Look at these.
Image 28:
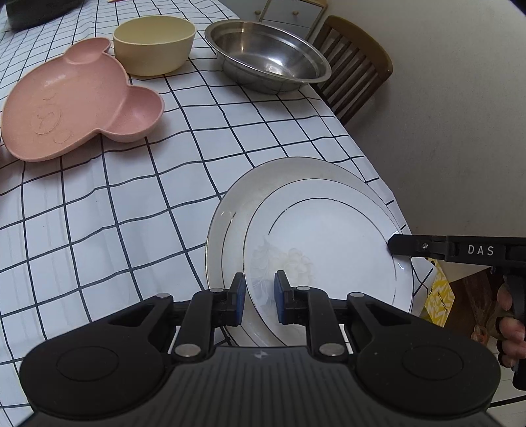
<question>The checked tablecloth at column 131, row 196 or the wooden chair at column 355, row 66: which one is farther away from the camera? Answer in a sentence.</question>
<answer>Of the two, the checked tablecloth at column 131, row 196 and the wooden chair at column 355, row 66, the farther is the wooden chair.</answer>
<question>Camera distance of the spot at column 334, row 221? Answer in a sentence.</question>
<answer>Along the camera's viewing axis, the spot at column 334, row 221 is 20.7 centimeters out.</answer>
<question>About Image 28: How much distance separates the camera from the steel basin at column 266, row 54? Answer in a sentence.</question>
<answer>The camera is separated from the steel basin at column 266, row 54 by 34.6 centimeters.</answer>
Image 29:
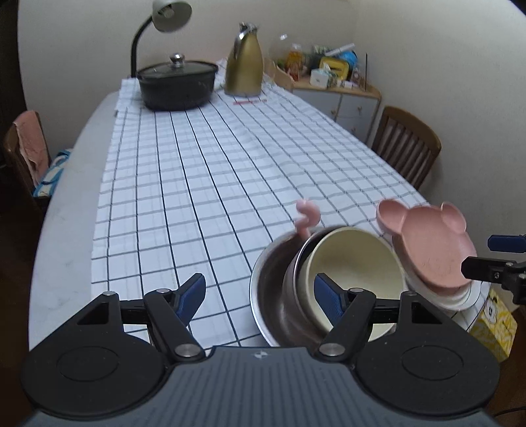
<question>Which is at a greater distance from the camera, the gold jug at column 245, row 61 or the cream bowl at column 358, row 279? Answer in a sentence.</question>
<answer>When the gold jug at column 245, row 61 and the cream bowl at column 358, row 279 are compared by camera distance, the farther is the gold jug.</answer>
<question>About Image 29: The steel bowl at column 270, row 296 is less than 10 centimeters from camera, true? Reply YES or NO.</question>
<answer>NO.</answer>
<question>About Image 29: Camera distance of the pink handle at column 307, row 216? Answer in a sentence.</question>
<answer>The depth of the pink handle at column 307, row 216 is 25.1 centimeters.</answer>
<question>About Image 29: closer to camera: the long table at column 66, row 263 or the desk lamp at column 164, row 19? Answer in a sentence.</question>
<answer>Looking at the long table at column 66, row 263 and the desk lamp at column 164, row 19, what sits nearer the lens is the long table.</answer>
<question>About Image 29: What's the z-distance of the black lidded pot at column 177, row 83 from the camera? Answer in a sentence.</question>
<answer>The scene depth at the black lidded pot at column 177, row 83 is 59.3 centimeters.</answer>
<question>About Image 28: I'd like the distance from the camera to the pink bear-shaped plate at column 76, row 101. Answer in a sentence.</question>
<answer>The pink bear-shaped plate at column 76, row 101 has a depth from the camera of 19.8 centimeters.</answer>
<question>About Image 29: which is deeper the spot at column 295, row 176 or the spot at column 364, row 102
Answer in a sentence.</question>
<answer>Of the spot at column 295, row 176 and the spot at column 364, row 102, the camera is farther from the spot at column 364, row 102.</answer>
